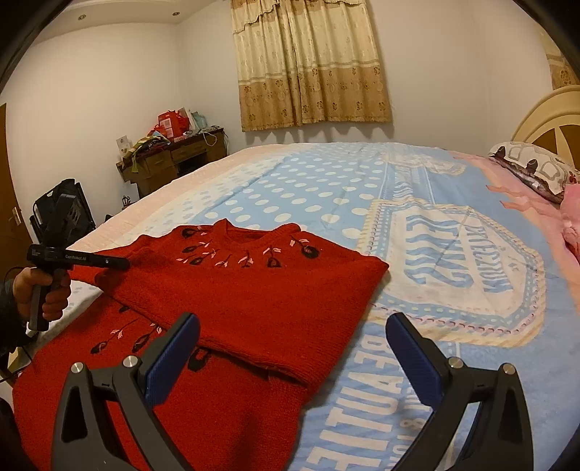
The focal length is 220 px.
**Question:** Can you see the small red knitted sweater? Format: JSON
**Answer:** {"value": true}

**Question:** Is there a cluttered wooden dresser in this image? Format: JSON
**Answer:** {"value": true}

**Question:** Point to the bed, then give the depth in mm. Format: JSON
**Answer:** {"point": [453, 254], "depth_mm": 252}

